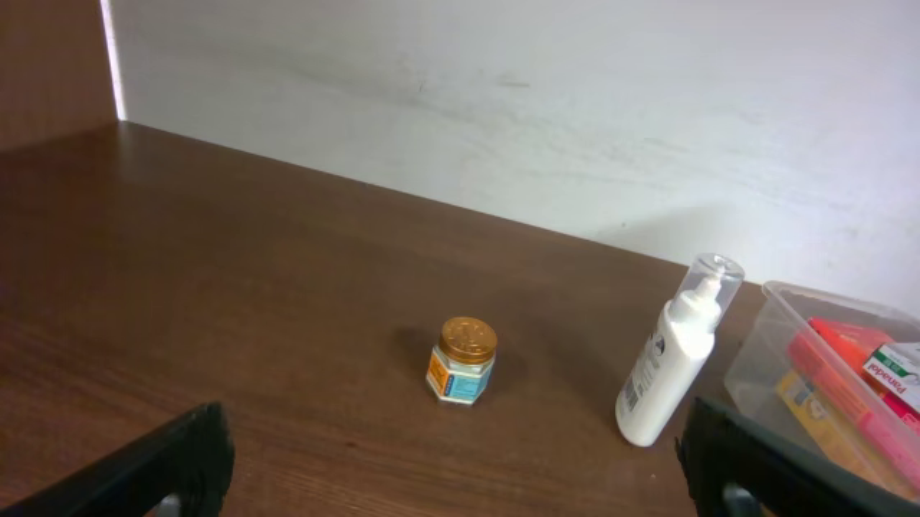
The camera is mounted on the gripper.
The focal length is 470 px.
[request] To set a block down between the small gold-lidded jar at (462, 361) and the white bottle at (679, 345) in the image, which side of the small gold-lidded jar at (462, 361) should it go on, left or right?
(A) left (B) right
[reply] (B)
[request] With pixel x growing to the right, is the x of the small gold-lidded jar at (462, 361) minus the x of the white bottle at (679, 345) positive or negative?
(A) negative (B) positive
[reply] (A)
